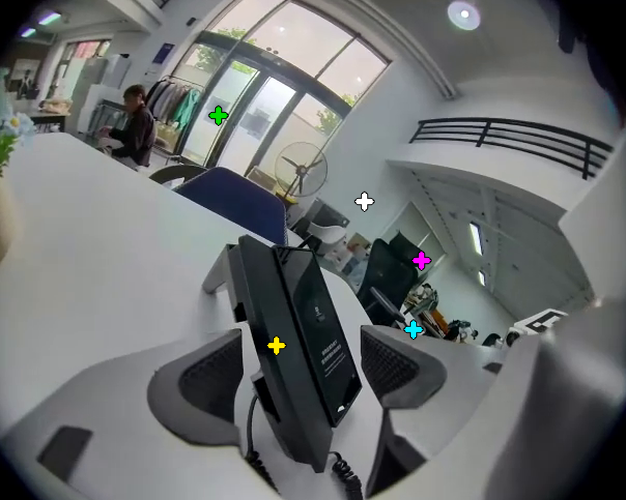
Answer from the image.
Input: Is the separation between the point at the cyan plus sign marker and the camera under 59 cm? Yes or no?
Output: No
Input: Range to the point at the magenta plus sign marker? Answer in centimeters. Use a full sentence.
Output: The estimated depth of the point at the magenta plus sign marker from the camera is 108 cm.
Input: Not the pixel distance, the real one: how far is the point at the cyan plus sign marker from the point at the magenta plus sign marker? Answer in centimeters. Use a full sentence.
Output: The 3D distance between the point at the cyan plus sign marker and the point at the magenta plus sign marker comes to 76 cm.
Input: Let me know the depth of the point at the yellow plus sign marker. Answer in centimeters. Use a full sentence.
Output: Seen from the camera, the point at the yellow plus sign marker lies at a depth of 10 cm.
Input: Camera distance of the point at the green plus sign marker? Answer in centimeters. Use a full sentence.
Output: The estimated depth of the point at the green plus sign marker from the camera is 205 cm.
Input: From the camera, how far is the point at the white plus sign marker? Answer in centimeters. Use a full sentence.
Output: In camera coordinates, the point at the white plus sign marker has a depth of 326 cm.
